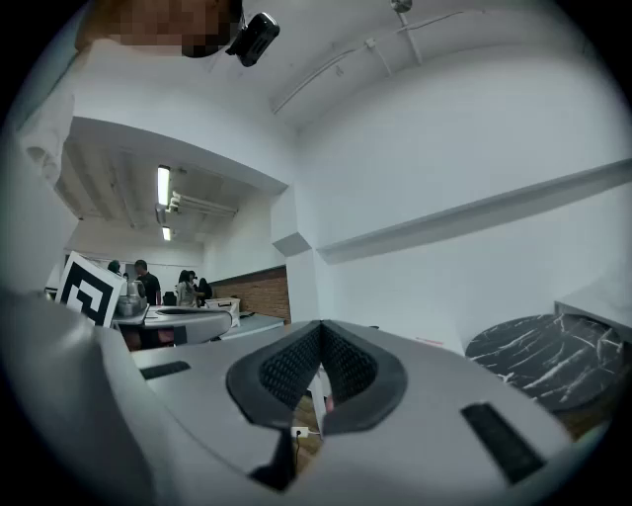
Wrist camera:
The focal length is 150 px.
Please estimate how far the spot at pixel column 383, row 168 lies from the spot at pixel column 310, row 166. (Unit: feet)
2.5 ft
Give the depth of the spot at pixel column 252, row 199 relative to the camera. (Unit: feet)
7.5 ft
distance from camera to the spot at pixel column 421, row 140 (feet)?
2.4 ft
